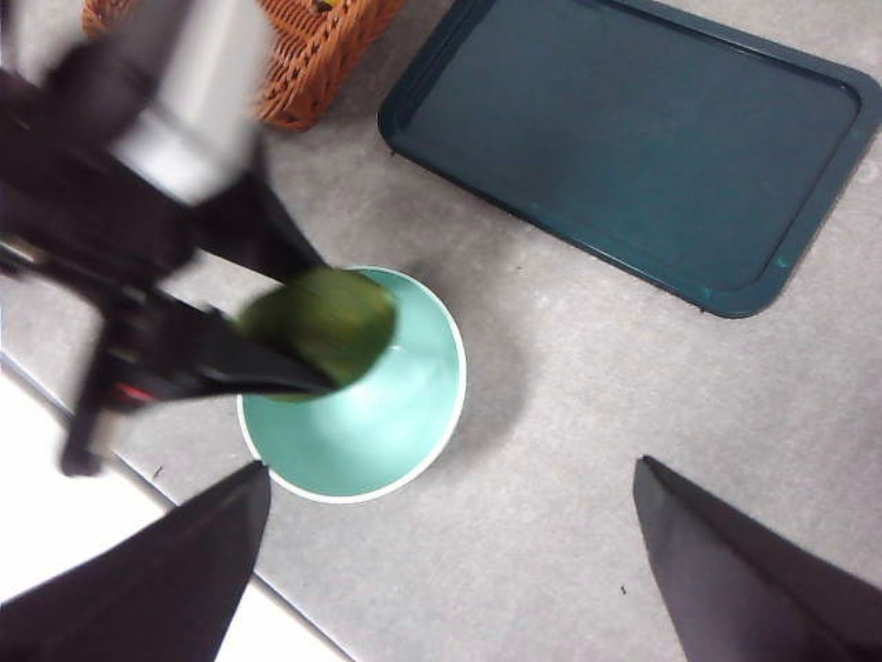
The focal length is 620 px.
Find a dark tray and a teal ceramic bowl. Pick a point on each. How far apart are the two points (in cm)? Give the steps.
Dark tray: at (684, 145), depth ≈ 36.4 cm
Teal ceramic bowl: at (350, 444), depth ≈ 34.6 cm
Gap across the image ≈ 25.7 cm
Depth gap = 36.4 − 34.6 = 1.8 cm
Total distance = √(gap across the image² + depth gap²) = √(25.7² + 1.8²) = 25.8 cm
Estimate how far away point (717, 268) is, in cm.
33.8
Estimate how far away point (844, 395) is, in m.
0.31
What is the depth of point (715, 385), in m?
0.33
